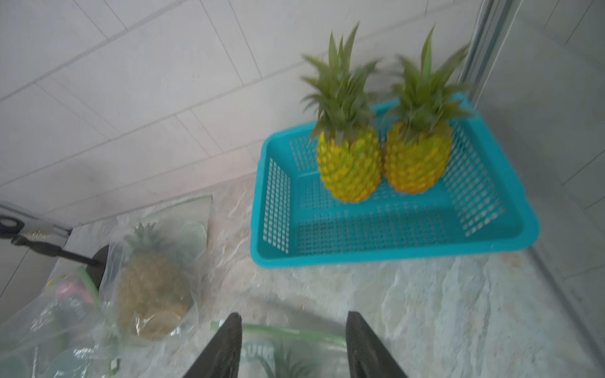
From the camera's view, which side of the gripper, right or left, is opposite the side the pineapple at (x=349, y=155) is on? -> Left.
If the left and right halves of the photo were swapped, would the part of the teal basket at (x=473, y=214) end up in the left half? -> Yes.
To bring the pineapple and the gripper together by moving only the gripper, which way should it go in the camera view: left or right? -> Right.
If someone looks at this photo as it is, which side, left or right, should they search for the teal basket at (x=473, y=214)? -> Right.
